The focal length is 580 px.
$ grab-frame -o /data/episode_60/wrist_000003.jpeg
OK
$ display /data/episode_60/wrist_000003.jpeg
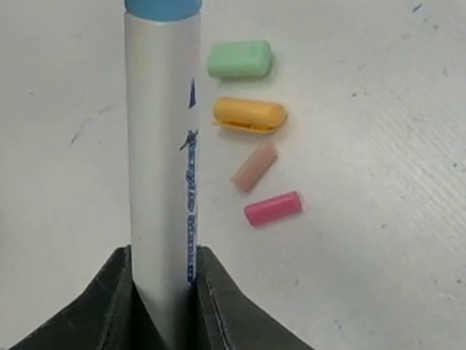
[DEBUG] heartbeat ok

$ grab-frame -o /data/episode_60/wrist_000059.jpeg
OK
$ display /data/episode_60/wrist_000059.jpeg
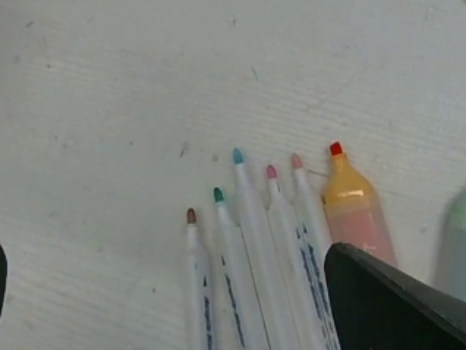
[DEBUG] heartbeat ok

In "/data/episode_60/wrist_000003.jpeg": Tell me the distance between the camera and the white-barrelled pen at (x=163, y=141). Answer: 10.2 centimetres
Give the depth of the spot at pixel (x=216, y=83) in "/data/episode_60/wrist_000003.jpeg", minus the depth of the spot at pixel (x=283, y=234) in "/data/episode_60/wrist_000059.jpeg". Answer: 12.6 centimetres
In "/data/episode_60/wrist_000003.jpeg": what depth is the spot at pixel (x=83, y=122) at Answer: 43.1 centimetres
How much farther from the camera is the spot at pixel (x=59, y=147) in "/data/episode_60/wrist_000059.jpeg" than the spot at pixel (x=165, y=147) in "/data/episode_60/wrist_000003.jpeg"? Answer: 17.3 centimetres
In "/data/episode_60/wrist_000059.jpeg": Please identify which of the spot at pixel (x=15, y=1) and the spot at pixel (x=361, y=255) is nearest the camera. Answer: the spot at pixel (x=361, y=255)
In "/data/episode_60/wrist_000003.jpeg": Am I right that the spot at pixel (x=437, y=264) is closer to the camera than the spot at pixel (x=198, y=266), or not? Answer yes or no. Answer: no
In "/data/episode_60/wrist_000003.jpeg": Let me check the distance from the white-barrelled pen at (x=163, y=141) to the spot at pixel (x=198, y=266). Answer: 3.2 centimetres
